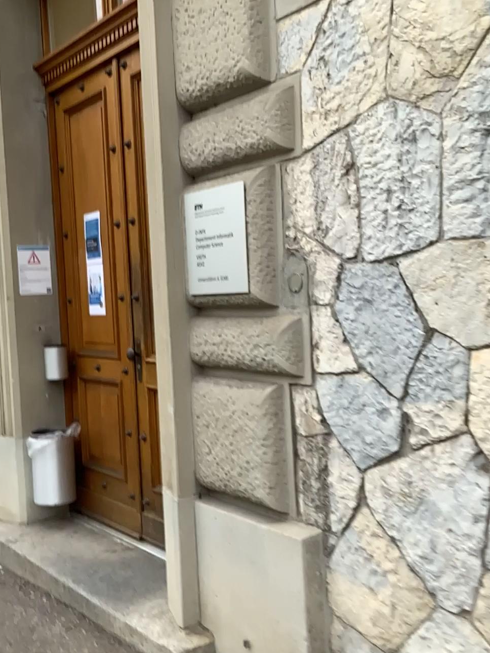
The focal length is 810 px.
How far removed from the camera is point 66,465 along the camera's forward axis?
4876mm

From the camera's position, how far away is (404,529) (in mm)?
2499

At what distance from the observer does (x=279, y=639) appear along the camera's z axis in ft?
9.49

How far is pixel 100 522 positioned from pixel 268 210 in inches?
105

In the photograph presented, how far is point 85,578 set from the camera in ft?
13.1

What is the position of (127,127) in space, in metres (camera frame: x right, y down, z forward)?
(-0.62, -1.05, 4.24)

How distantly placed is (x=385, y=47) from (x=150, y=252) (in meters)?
1.29

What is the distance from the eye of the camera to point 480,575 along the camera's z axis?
228cm

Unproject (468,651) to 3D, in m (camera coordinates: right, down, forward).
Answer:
(0.63, 0.92, 2.33)

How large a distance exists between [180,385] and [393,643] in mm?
1277

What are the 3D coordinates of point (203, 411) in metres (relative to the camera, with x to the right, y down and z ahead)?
(-0.17, 0.34, 3.22)

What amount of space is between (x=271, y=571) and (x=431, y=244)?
132 cm

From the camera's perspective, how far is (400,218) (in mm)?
2427

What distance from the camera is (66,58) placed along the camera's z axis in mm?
4767

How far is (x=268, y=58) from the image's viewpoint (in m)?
2.83

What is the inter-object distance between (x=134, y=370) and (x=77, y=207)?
3.97 feet

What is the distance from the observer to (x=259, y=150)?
9.44 ft

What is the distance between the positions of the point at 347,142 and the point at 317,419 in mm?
923

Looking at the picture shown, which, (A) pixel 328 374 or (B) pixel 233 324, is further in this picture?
(B) pixel 233 324
